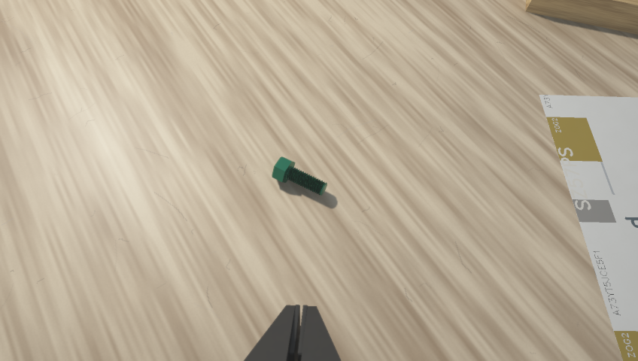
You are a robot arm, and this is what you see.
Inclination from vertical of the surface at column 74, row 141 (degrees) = 90°
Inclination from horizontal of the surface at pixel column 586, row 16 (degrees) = 90°
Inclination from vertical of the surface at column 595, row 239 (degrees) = 90°
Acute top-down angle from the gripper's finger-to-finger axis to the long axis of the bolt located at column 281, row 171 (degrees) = 26°
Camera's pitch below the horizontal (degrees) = 60°
